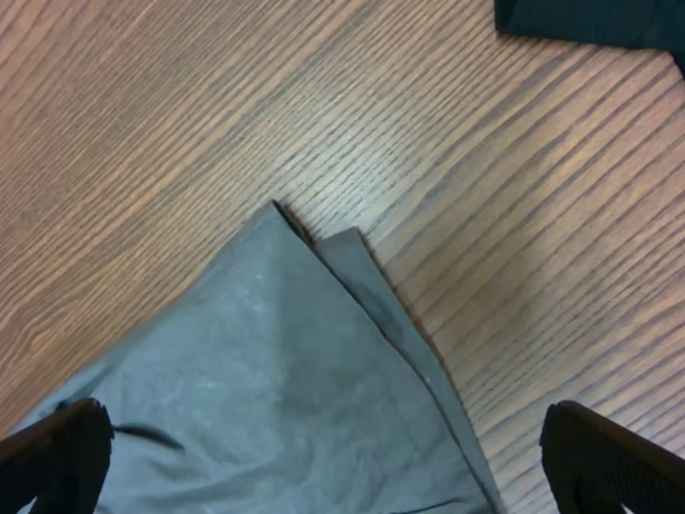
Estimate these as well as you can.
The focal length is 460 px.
Q1. If I'm looking through this camera, how far away is pixel [324, 252]? Use centimetres. No need to be exact.
A1. 25 cm.

Q2. In this image, is pixel [517, 160] over 40 cm away from the camera?
A2. No

Q3. What's the depth of pixel [607, 467] in this frame? Use centimetres. No need to be exact.
A3. It's 8 cm away.

Q4. Any idea how far pixel [324, 252] is from pixel [607, 467]? Use centimetres. No need to be exact.
A4. The distance is about 18 cm.

Q5. Work out whether pixel [93, 420] or pixel [347, 186] is the more distant one.
A5. That's pixel [347, 186].

Q6. Tell me how far into the scene pixel [540, 232] sits, measured from the camera. Use centimetres. No need to be exact.
A6. Estimated at 24 cm.

Q7. What depth would a depth sensor at the camera report for pixel [634, 310]? Use centimetres. No need to be exact.
A7. 23 cm or so.

